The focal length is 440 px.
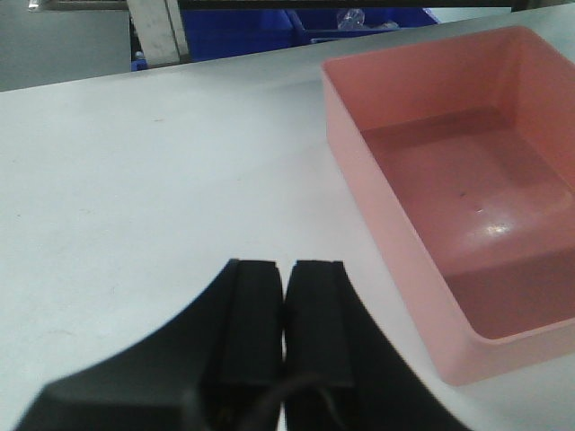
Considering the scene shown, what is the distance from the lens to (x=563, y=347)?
12.20 inches

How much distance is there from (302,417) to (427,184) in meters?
0.412

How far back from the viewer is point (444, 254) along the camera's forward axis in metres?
0.399

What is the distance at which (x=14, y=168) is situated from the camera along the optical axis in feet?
1.568

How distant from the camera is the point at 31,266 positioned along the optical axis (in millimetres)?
401

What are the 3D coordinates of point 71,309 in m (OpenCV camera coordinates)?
(-0.173, 0.096, 0.375)

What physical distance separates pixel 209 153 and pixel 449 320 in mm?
306

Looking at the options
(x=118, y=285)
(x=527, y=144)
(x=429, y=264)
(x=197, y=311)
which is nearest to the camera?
(x=197, y=311)

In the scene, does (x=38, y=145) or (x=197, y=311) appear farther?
(x=38, y=145)

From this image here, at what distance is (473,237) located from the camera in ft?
1.342

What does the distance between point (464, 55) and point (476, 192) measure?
0.147 m

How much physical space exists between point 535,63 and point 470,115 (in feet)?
0.278

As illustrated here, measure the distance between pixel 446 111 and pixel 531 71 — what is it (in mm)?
92

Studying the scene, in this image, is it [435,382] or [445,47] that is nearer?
[435,382]

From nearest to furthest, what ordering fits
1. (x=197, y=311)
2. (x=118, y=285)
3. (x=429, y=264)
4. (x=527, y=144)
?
(x=197, y=311)
(x=429, y=264)
(x=118, y=285)
(x=527, y=144)

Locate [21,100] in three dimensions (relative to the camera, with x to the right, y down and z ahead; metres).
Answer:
(-0.313, -0.116, 0.544)

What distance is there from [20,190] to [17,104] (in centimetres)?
14.1

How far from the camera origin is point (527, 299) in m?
0.365

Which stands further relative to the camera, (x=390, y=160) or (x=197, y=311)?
(x=390, y=160)

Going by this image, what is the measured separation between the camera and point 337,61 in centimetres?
43.8

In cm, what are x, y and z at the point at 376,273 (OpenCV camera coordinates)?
(8.8, 6.9, 39.3)

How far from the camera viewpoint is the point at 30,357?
1.141 ft

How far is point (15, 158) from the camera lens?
0.486 metres
